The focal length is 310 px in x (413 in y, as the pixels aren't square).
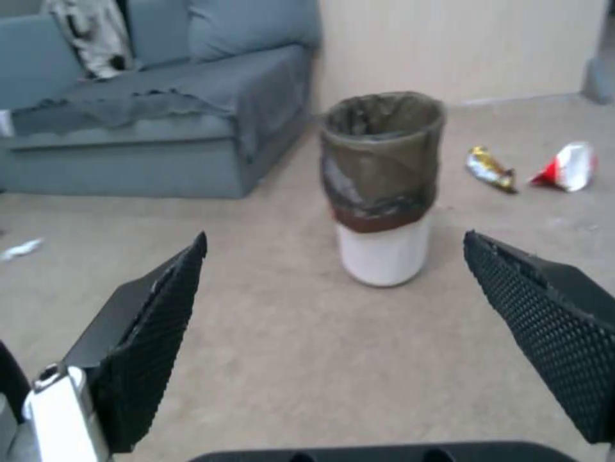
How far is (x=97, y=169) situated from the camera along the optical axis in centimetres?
132.3

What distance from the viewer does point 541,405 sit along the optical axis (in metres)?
0.445

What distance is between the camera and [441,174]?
1.020m

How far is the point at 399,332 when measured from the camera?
58.1cm

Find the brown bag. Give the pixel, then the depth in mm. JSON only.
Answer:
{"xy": [382, 160], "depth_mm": 566}

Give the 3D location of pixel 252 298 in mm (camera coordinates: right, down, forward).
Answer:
(-120, 108, 722)

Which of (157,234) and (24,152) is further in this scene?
(24,152)

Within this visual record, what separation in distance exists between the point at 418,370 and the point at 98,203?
1.343 meters

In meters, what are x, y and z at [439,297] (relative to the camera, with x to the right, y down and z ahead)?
(0.269, 0.093, 0.627)

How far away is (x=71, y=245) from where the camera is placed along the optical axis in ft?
3.480

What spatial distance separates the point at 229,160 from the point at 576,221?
99.3cm

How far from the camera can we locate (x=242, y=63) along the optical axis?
1.335 metres

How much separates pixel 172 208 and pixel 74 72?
1170 millimetres

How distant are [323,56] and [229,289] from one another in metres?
1.231

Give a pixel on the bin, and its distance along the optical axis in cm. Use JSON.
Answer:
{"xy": [384, 185], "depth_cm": 58.5}

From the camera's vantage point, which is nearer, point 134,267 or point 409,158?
point 409,158

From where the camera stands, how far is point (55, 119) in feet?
4.121

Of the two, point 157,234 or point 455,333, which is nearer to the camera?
point 455,333

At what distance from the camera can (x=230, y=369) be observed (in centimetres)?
57.9
